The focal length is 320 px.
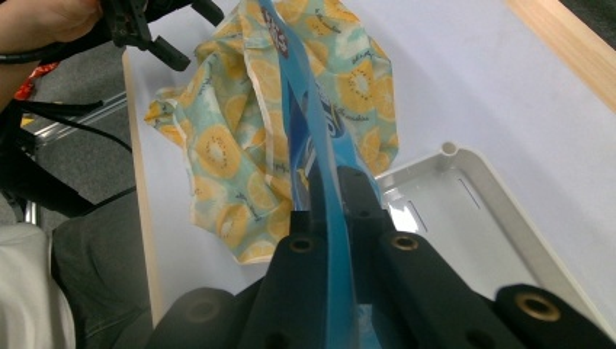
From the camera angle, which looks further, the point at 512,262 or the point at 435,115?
the point at 435,115

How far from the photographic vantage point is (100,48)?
157.0 centimetres

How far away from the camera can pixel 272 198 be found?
27.2 cm

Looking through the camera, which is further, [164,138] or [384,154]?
[164,138]

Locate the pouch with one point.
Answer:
[305, 124]

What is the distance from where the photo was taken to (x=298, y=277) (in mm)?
64

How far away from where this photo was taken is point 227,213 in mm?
272

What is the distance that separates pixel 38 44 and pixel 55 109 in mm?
1246

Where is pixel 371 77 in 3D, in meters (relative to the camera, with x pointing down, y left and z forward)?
(-0.085, -0.057, 0.276)

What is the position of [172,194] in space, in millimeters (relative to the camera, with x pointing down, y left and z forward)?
(23, 162, 379)

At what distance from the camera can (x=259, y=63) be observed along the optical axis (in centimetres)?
29.3

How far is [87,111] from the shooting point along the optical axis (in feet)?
4.55

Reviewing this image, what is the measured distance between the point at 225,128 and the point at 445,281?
0.779 ft

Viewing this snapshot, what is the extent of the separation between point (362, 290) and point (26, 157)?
64.5 cm

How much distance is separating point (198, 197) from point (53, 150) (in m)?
1.52

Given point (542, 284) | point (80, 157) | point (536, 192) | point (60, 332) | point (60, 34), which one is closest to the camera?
point (542, 284)

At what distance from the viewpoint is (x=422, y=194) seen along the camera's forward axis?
0.32 m

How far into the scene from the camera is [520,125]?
0.33m
